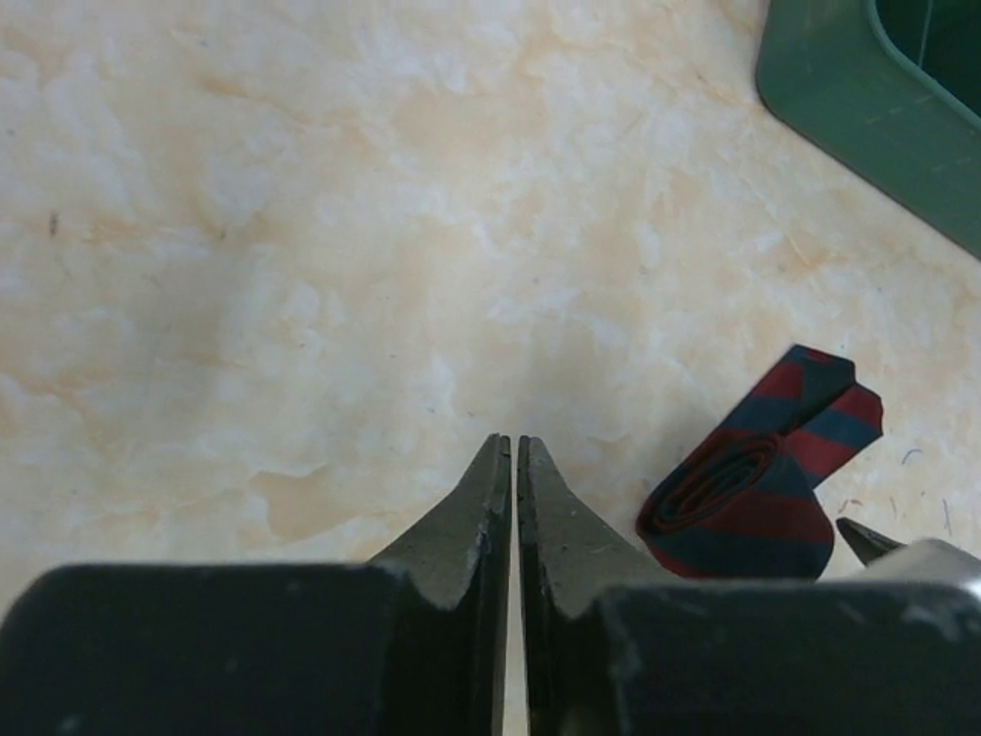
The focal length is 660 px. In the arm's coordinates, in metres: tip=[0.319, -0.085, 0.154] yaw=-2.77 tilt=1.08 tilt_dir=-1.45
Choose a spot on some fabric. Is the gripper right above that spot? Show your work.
Fabric: at (734, 522)
Where the gripper would land: (369, 462)
Error right in the picture ~ 0.146 m
Error up in the picture ~ -0.024 m
Picture right, in the arm's axes = (cos(yaw), sin(yaw)) = (cos(-2.77), sin(-2.77)) = (-0.932, -0.363)
Picture up, in the arm's axes = (-sin(yaw), cos(yaw)) = (0.363, -0.932)
Move = error right * picture right + error up * picture up = 0.146 * (-0.932, -0.363) + (-0.024) * (0.363, -0.932) = (-0.145, -0.031) m
Target = tip + move = (0.319, -0.085) + (-0.145, -0.031) = (0.174, -0.116) m
Distance to move = sqrt((-0.145)**2 + (-0.031)**2) = 0.148 m
Lined up (within 0.02 m)? 0.148 >= 0.02, so no
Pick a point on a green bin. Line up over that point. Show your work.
Green bin: at (874, 65)
Where the gripper would land: (369, 462)
Error right in the picture ~ 0.226 m
Error up in the picture ~ 0.198 m
Picture right, in the arm's axes = (cos(yaw), sin(yaw)) = (cos(-2.77), sin(-2.77)) = (-0.932, -0.363)
Picture up, in the arm's axes = (-sin(yaw), cos(yaw)) = (0.363, -0.932)
Move = error right * picture right + error up * picture up = 0.226 * (-0.932, -0.363) + 0.198 * (0.363, -0.932) = (-0.139, -0.267) m
Target = tip + move = (0.319, -0.085) + (-0.139, -0.267) = (0.180, -0.352) m
Distance to move = sqrt((-0.139)**2 + (-0.267)**2) = 0.301 m
Lined up to begin with (within 0.02 m)? 0.301 >= 0.02, so no
